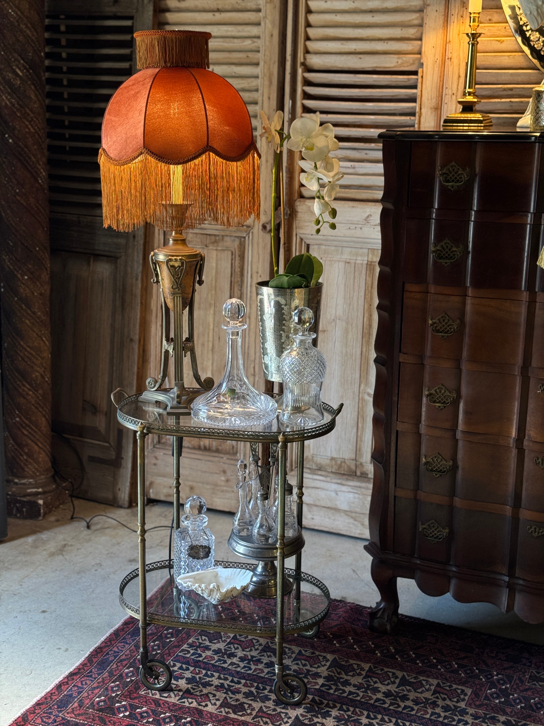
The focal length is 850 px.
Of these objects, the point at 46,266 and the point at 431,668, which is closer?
the point at 431,668

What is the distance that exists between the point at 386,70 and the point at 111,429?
160cm

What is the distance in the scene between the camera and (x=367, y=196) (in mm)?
2824

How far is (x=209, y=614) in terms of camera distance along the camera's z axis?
217 centimetres

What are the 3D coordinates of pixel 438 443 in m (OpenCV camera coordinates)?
(0.44, 0.21, 2.26)

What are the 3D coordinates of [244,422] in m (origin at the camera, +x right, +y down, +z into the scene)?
(-0.07, 0.14, 2.04)

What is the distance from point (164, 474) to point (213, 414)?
123cm

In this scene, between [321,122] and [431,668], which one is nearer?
[431,668]

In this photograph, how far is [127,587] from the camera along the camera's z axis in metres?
2.38

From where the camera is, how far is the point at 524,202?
2.08m

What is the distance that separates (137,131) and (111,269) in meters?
1.28

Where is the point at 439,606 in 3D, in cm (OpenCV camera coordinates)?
(51, 74, 258)

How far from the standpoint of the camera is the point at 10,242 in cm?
293

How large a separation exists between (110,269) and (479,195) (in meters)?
1.53

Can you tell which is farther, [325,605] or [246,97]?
[246,97]

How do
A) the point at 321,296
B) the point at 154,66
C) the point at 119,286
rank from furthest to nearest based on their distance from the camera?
the point at 119,286 > the point at 321,296 > the point at 154,66

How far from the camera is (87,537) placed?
2943 millimetres

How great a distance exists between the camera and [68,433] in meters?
3.32

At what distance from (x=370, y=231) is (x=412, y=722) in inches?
60.0

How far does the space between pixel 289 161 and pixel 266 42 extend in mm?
393

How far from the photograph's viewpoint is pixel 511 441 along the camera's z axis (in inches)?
86.0

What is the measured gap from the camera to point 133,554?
9.26 feet

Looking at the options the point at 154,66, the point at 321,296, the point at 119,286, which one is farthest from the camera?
the point at 119,286
